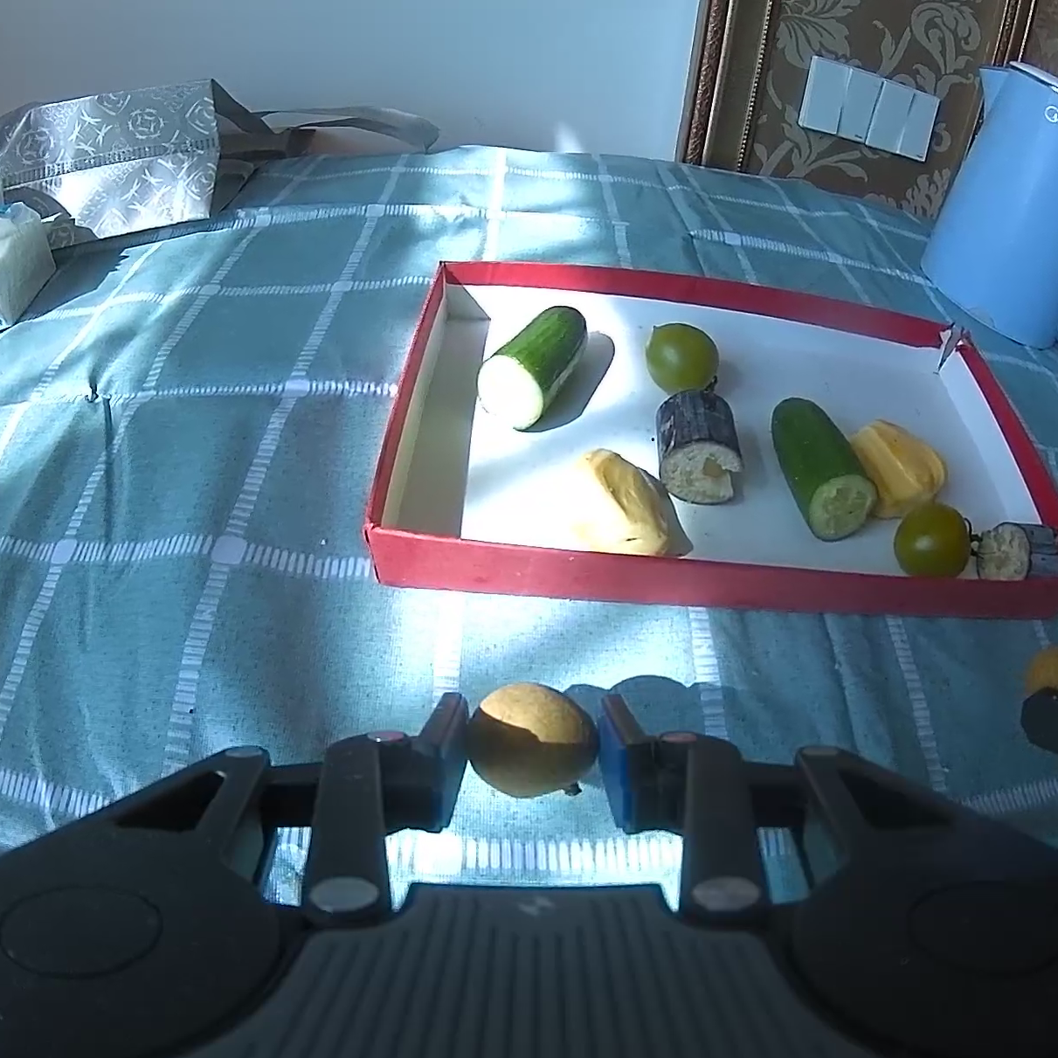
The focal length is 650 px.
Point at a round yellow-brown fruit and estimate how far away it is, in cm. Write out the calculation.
Location: (531, 747)
Edge pixels: (532, 682), (534, 796)
Apparent size = √((534 - 532)² + (796 - 682)²) = 114 px
True size ≈ 2.6 cm
Depth = focal length × true size / apparent size = 650 × 2.6 / 114 = 14.8 cm
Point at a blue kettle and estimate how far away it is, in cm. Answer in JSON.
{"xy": [1038, 197], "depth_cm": 33.9}
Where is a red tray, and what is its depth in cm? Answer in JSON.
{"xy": [715, 590], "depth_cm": 22.3}
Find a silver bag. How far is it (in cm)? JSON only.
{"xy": [94, 162], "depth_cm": 36.4}
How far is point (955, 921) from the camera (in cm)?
4.8
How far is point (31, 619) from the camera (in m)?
0.209
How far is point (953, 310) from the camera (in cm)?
43.0
